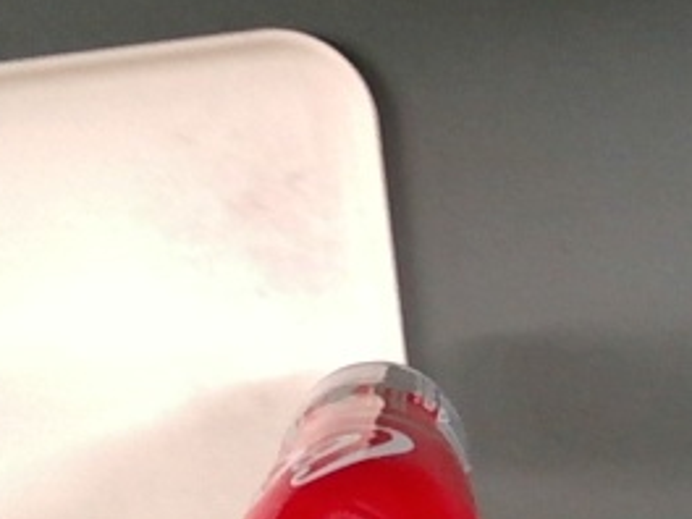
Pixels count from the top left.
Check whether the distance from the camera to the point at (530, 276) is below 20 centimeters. no
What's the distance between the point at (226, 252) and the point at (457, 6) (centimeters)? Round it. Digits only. 12
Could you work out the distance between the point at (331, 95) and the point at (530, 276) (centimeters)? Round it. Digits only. 10
